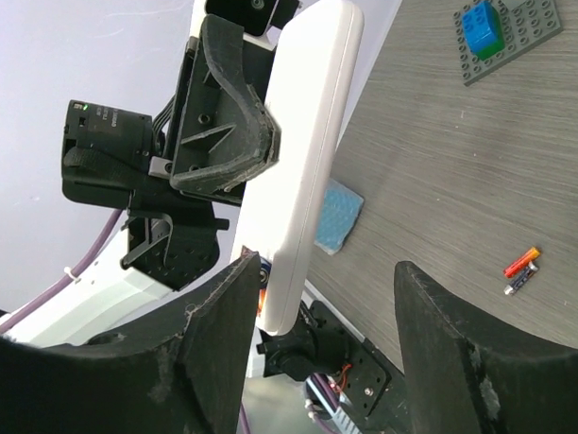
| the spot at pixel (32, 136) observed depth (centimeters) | 62.0 |
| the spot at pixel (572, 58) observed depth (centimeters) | 41.6 |
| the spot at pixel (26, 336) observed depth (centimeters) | 38.1 |
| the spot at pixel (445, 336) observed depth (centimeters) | 8.1 |
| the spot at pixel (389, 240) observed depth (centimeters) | 57.8 |
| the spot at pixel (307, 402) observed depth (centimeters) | 62.3 |
